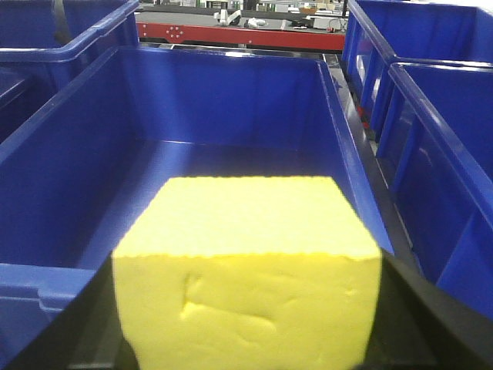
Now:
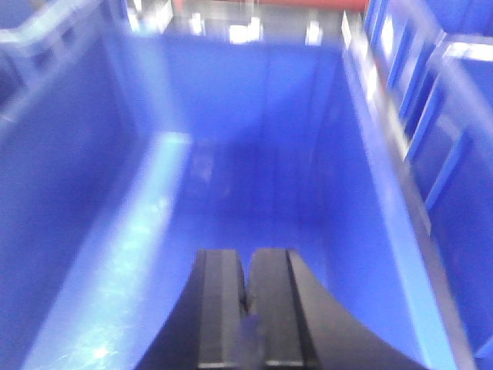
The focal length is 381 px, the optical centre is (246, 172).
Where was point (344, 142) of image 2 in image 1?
[320, 132]
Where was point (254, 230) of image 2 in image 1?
hidden
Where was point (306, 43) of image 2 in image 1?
[289, 59]
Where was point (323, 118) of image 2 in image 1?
[305, 122]
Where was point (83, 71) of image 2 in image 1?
[106, 79]
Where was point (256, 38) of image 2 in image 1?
[247, 55]
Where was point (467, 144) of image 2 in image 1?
[419, 130]
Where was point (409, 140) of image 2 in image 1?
[378, 140]
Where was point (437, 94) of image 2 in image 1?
[395, 99]
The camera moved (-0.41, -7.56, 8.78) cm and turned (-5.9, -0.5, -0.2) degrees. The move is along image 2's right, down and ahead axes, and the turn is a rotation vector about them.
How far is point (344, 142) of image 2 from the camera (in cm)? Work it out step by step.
In image 1: (320, 132)
Lens distortion: small
With the camera's turn undone = (320, 132) rotated by (5.9, 0.5, 0.2) degrees = (325, 92)
Shift in y = 92 - 142 = -50 px
Pixels from centre = 92 - 172 = -80 px
Depth = (focal length * move down - pixels from centre * move ahead) / shift = (381 * (-7.56) - (-80) * 8.78) / (-50) = (-2880.36 - (-702.4)) / (-50) = -2177.96 / (-50) = 43.6 cm
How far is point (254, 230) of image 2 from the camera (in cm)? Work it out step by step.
In image 1: hidden, so can't triangulate
Depth ~ 48.3 cm
